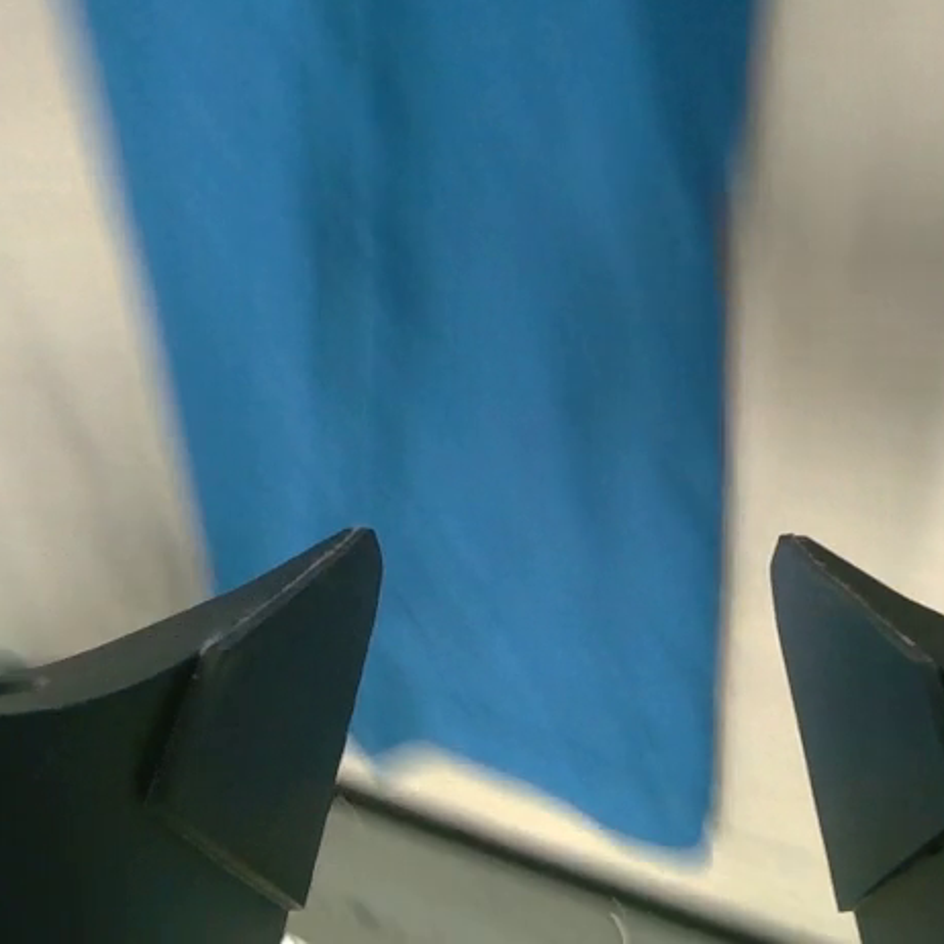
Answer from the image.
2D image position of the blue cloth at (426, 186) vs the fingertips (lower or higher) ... higher
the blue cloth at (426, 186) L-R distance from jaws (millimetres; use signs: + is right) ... -37
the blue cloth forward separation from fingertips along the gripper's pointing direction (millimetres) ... 95
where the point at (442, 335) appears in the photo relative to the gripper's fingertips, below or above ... above
